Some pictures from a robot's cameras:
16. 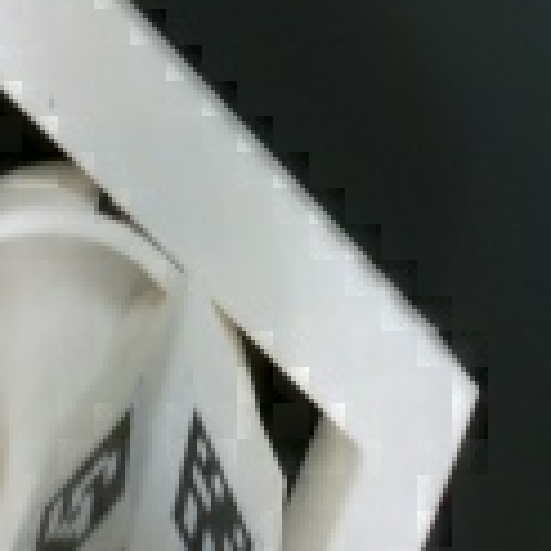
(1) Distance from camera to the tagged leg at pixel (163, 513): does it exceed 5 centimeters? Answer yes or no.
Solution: yes
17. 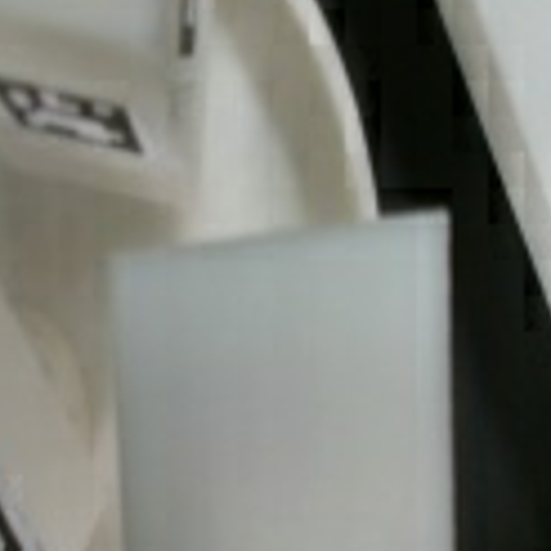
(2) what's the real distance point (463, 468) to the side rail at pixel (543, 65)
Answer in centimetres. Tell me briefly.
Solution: Around 6.0 centimeters, point to point.
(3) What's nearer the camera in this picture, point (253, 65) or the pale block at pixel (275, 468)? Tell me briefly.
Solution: The pale block at pixel (275, 468).
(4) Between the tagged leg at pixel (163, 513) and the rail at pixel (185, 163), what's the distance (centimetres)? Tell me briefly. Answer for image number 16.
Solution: Approximately 5.1 centimeters.
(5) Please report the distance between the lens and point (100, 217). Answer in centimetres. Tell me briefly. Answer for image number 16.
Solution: Maybe 14.7 centimeters.
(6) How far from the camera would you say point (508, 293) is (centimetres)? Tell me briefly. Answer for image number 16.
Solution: The depth is 19.6 centimeters.
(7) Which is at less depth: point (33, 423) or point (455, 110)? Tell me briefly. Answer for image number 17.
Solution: Point (33, 423), I think.
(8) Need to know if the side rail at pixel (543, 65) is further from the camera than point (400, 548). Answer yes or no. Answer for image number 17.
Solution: yes
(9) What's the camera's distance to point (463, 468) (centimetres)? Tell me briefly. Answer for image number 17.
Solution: It's about 16.7 centimeters away.
